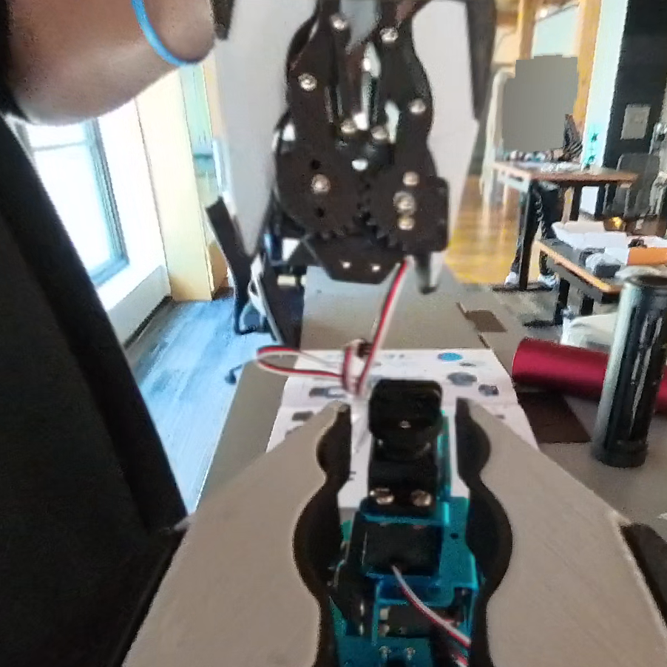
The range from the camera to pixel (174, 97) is 4962 mm.
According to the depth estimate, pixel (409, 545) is 140 mm from the camera.
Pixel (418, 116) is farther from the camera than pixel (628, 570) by 139 mm.
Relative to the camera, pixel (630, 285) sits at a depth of 523 mm.
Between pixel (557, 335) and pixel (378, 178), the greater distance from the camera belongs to pixel (557, 335).
